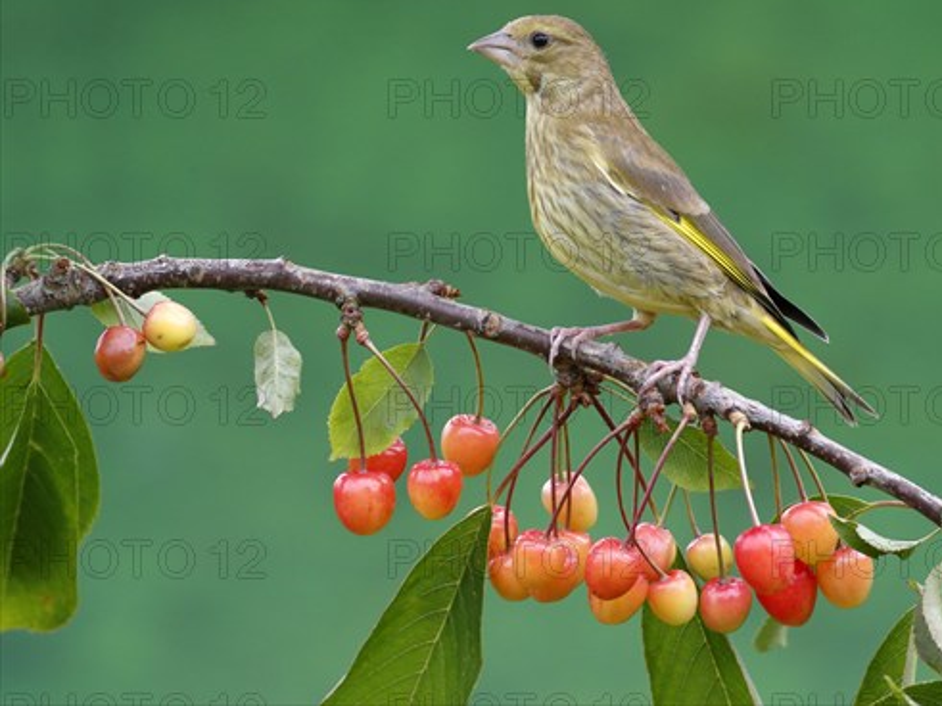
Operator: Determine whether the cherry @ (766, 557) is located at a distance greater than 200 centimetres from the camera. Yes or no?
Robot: No
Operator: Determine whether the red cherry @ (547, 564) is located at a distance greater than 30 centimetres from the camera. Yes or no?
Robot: Yes
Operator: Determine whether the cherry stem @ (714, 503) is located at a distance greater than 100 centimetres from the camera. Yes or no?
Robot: No
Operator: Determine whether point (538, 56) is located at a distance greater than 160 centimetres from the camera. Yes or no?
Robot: No
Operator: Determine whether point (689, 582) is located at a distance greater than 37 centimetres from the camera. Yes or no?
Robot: Yes
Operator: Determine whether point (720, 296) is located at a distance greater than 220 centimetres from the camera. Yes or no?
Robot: No
